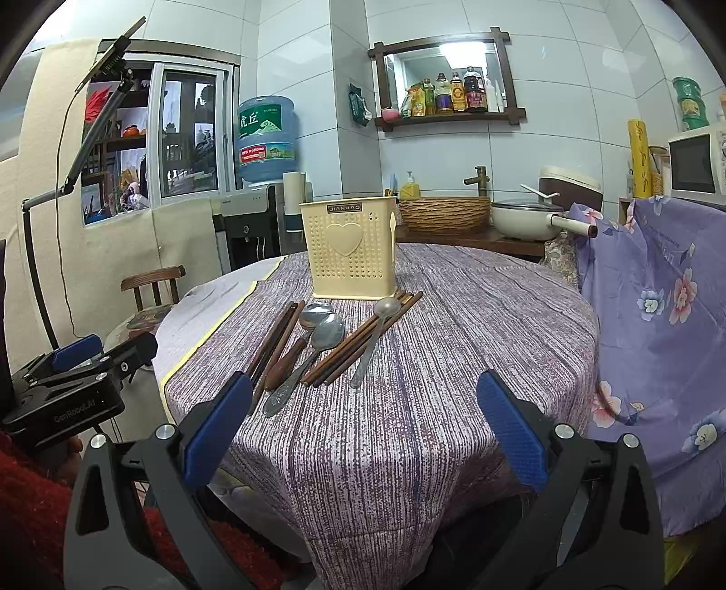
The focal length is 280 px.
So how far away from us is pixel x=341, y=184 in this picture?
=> Roughly 110.9 centimetres.
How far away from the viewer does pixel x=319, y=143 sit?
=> About 108.4 centimetres.
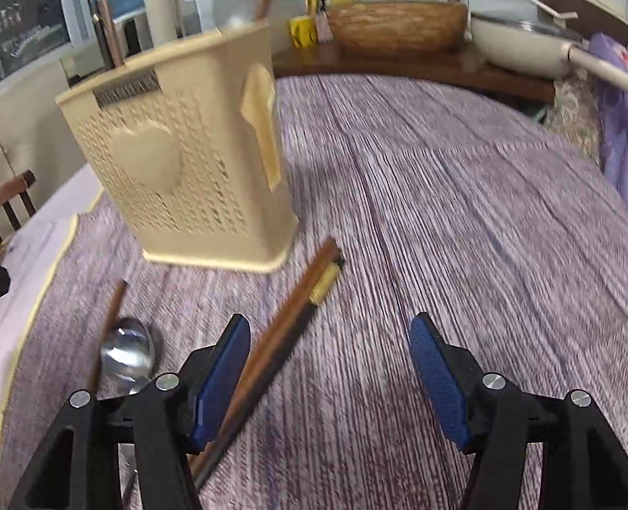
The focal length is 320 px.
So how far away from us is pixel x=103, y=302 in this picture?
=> Roughly 21.9 centimetres.
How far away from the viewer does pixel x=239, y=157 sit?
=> About 15.7 centimetres.
